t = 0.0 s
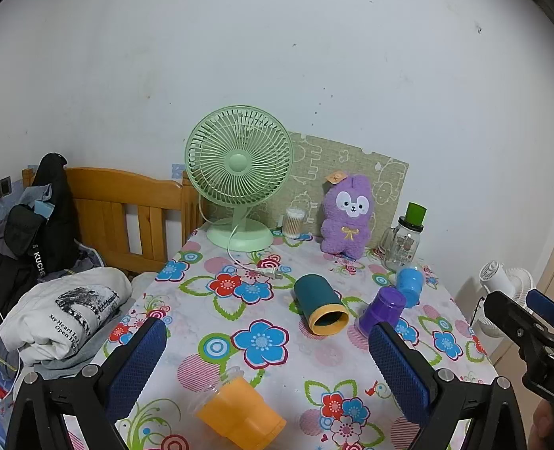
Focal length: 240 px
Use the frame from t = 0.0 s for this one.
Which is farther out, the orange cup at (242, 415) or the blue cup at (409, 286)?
the blue cup
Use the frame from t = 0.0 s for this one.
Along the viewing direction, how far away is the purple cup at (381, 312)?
~34 centimeters
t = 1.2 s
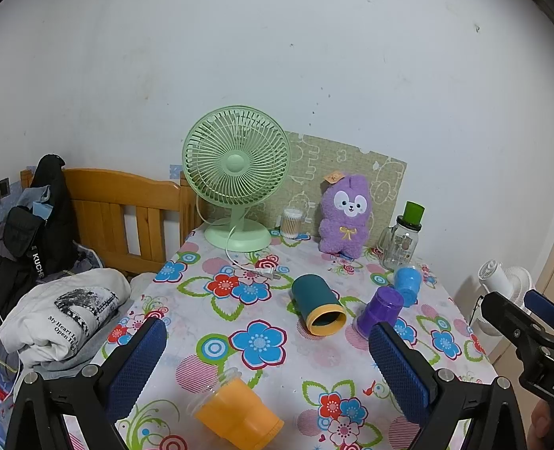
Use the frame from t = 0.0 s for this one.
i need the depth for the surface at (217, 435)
~18 centimeters
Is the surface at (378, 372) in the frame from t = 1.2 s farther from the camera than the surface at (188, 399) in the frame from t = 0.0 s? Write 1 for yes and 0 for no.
1
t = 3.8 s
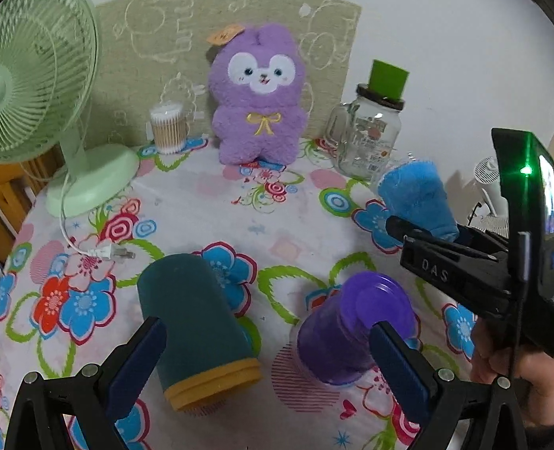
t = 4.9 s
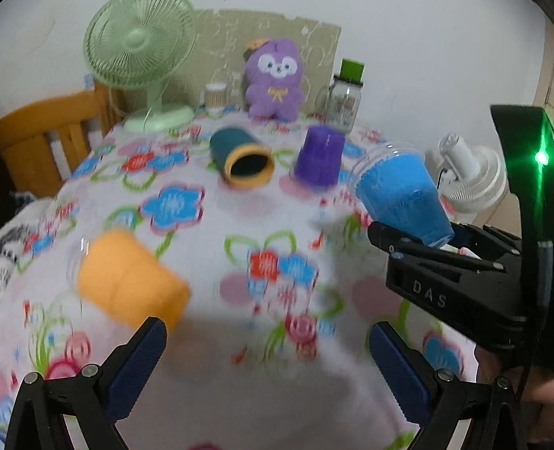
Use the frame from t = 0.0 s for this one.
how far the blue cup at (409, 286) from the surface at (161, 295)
~49 centimeters
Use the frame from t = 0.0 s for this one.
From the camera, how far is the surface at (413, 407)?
~6 centimeters
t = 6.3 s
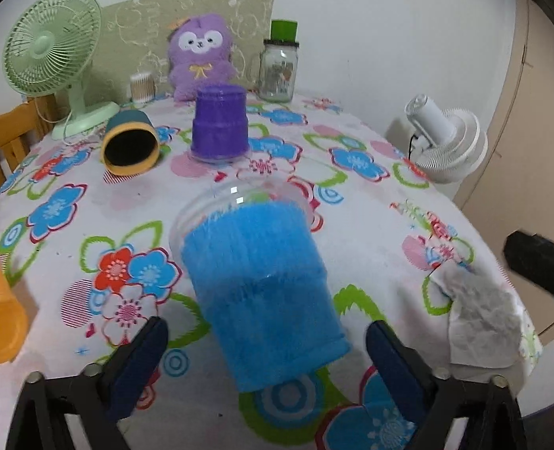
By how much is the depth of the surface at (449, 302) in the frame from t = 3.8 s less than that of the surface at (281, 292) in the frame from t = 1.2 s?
22 centimeters
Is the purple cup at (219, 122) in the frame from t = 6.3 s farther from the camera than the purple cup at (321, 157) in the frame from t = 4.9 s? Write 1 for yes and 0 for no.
0
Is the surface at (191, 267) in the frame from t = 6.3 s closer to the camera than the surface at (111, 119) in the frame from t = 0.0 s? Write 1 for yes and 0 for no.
1
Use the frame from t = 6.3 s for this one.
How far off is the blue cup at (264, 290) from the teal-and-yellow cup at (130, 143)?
~27 centimeters
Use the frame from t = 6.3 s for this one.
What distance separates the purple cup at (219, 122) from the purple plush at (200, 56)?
~31 centimeters
